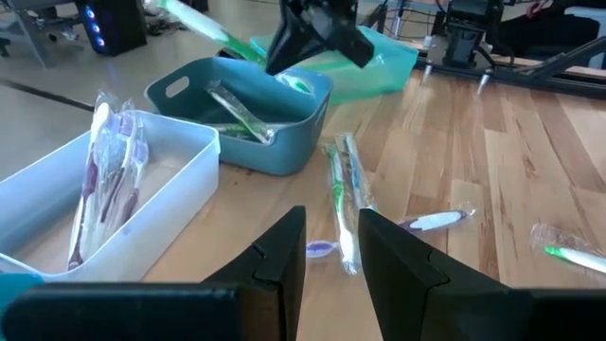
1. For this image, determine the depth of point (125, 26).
308.3 centimeters
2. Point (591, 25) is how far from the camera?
155.5 centimeters
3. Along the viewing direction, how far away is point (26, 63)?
284.7 centimeters
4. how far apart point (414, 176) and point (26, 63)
383.3 centimeters
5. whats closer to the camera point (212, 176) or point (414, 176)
point (212, 176)
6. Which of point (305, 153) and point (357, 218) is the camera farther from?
point (305, 153)
